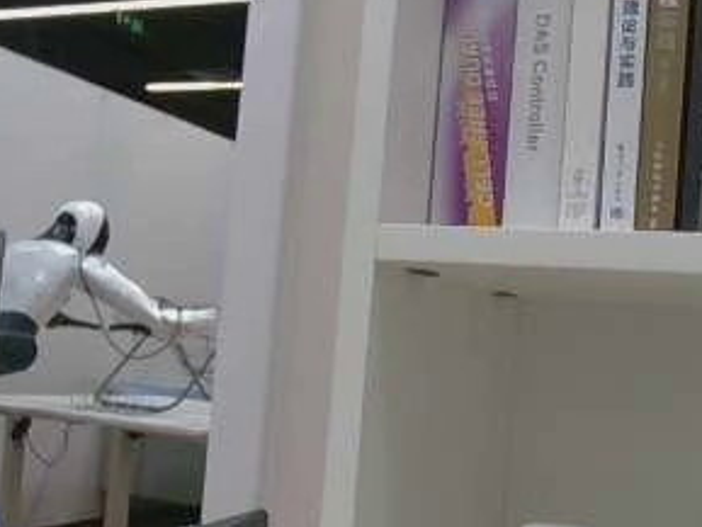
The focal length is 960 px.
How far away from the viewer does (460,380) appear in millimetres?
575

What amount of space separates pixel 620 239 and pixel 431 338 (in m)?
0.151

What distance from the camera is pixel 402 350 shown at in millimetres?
502

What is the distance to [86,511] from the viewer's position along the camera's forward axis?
4.543 m

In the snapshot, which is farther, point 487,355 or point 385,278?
point 487,355

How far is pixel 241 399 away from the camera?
777 mm

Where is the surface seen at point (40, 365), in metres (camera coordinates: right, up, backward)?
(-1.306, -0.435, -4.145)

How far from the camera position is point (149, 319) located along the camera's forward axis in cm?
293.4

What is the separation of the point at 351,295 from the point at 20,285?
261.9 centimetres

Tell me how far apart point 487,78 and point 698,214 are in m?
0.138

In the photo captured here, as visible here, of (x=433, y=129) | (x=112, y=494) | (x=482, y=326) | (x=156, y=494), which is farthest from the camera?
(x=156, y=494)

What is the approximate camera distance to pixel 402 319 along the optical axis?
0.501 metres

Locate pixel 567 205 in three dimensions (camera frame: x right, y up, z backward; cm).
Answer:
(10.9, 3.0, -48.0)

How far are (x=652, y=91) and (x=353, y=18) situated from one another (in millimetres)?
363

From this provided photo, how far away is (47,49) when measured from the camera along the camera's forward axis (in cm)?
761.3

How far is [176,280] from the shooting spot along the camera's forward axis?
5041 mm

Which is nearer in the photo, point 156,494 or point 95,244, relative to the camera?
point 95,244

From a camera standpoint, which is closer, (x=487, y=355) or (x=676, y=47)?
(x=676, y=47)

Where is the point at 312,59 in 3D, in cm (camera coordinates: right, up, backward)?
(-3.1, 16.5, -79.3)

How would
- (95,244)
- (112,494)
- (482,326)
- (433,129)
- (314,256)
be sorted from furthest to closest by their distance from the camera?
(112,494) > (95,244) > (314,256) > (482,326) > (433,129)

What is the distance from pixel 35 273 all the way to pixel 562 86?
2.647 metres

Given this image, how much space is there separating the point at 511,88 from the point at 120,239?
4.404 metres

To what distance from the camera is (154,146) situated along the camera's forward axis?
4.998 meters
